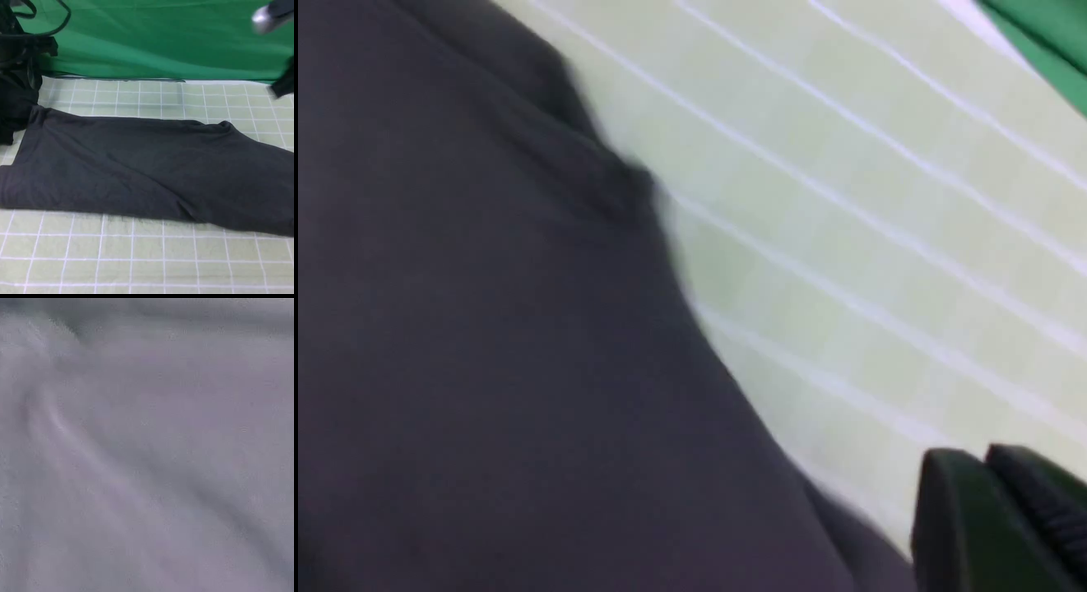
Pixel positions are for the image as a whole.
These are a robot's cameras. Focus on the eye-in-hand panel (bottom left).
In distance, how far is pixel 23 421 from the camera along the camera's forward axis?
0.780ft

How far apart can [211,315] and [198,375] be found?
0.75 inches

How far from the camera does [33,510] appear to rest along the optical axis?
0.244 metres

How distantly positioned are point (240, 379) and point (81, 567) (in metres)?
0.069

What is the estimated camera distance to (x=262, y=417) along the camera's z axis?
25.3 cm

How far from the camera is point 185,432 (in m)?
0.246

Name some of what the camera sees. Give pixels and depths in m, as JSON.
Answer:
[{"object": "shirt", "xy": [189, 506], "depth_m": 0.250}]

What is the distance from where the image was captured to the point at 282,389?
255mm

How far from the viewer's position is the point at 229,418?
0.818 ft

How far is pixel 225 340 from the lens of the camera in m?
0.250

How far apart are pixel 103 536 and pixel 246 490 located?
42 mm

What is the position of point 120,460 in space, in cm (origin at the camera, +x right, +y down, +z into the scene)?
(-0.7, 0.4, 24.4)

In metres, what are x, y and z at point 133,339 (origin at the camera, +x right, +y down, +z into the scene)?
(-0.004, -0.029, 0.244)

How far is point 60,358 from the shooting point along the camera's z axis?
9.36 inches

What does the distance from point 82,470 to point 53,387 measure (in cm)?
2.5
